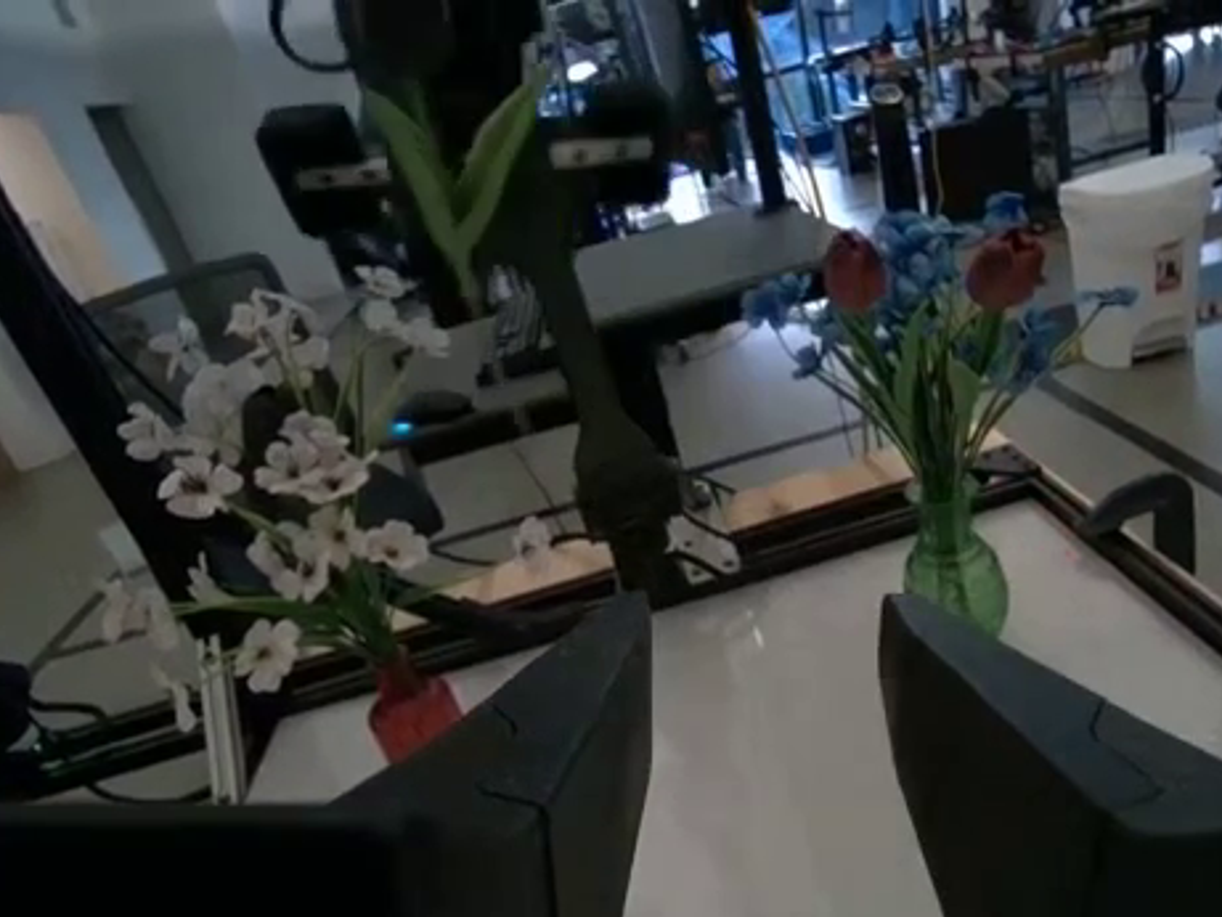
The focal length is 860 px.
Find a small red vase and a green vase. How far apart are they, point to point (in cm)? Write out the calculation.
Small red vase: at (414, 711), depth ≈ 59.1 cm
Green vase: at (952, 573), depth ≈ 60.9 cm
Offset across the image ≈ 39.1 cm
Depth offset = 60.9 - 59.1 = 1.8 cm
Straight-line distance = √(offset across the image² + depth offset²) = √(39.1² + 1.8²) = 39.1 cm
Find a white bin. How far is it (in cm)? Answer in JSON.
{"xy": [1135, 208], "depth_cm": 275.6}
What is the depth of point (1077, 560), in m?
0.70
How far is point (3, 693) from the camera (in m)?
0.74
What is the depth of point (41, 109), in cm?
469.2
